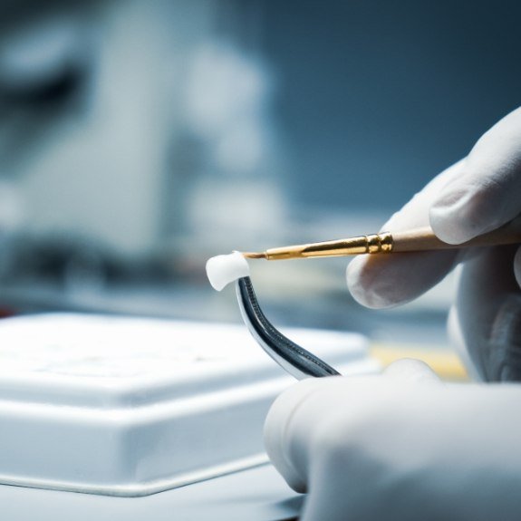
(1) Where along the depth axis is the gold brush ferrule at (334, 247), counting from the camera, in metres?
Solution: I'd say 0.246 m.
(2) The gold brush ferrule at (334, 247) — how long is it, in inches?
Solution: Around 1.2 in, longest side.
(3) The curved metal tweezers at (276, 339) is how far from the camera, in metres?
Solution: The camera is 0.250 m from the curved metal tweezers at (276, 339).
